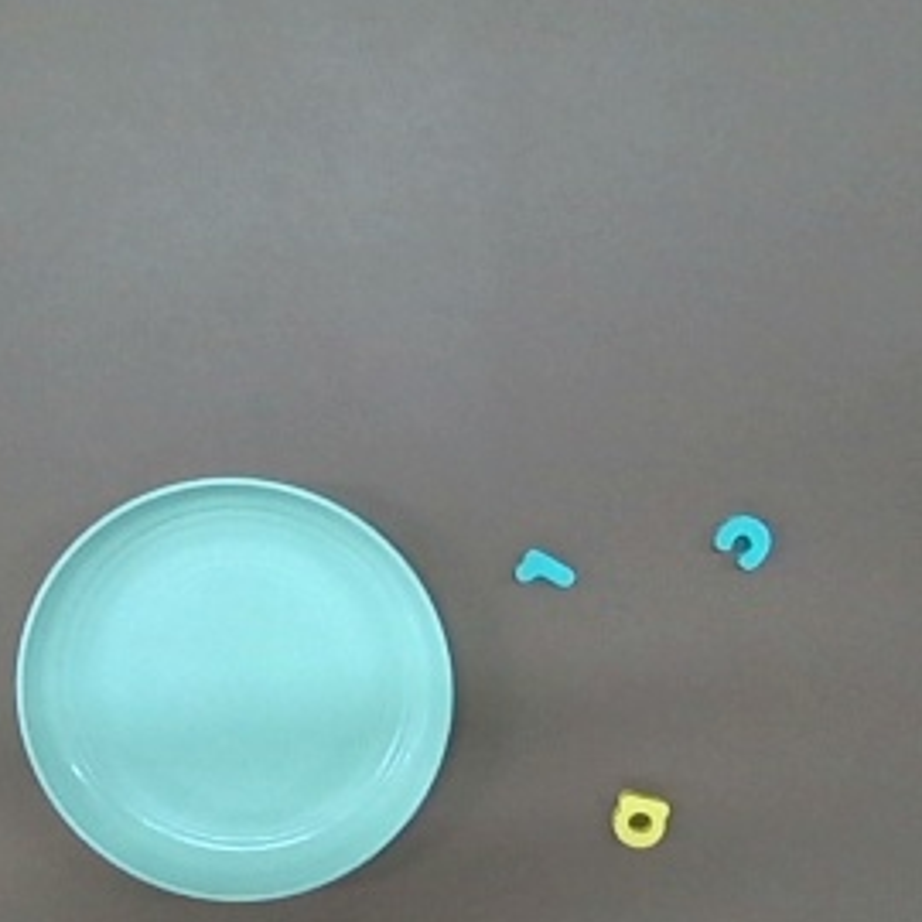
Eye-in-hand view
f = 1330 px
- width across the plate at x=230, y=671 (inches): 7.8
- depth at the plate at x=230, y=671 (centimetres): 62.2
